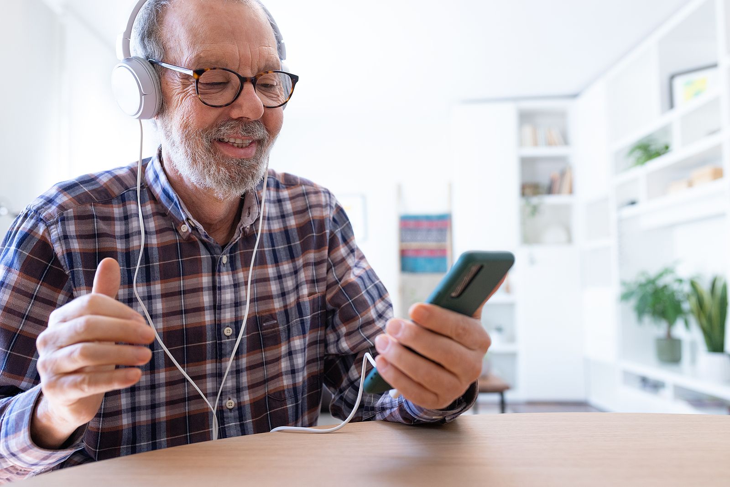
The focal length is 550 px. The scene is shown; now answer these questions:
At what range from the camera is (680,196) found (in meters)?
3.62

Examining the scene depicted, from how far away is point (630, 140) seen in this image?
4.36 m

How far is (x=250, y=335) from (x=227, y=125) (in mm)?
429

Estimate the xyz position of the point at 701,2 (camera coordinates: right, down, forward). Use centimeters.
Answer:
(217, -155, 352)

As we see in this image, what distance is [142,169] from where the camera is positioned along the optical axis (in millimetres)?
1148

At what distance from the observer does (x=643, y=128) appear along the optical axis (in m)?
4.15

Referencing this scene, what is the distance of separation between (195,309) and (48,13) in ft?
11.0

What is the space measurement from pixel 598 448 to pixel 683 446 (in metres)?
0.11

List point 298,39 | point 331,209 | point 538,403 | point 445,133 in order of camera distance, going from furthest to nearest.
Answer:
point 445,133 → point 538,403 → point 298,39 → point 331,209

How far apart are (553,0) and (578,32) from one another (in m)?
0.62

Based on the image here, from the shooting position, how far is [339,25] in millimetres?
4027

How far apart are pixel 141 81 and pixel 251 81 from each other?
22 centimetres

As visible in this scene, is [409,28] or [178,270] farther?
[409,28]

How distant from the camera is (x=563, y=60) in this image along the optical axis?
15.4 ft

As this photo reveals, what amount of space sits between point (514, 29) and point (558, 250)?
2.24 m

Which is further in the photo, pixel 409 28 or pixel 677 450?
pixel 409 28

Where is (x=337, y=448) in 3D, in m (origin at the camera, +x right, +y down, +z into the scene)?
(-0.03, 0.26, 0.69)

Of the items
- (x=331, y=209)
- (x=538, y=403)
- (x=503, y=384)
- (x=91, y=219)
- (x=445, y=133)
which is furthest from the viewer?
(x=445, y=133)

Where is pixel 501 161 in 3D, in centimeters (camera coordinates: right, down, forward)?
(138, -82, 550)

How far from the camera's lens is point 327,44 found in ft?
14.3

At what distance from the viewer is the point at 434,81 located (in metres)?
5.18

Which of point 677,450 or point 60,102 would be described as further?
point 60,102

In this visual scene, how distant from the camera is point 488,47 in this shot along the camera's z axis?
14.5ft
